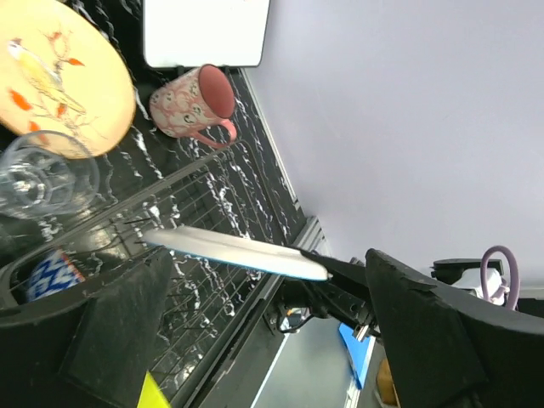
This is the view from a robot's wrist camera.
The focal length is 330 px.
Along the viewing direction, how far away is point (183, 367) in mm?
519
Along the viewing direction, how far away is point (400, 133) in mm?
821
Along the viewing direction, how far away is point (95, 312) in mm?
83
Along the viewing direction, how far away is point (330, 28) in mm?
773
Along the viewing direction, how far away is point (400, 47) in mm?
734
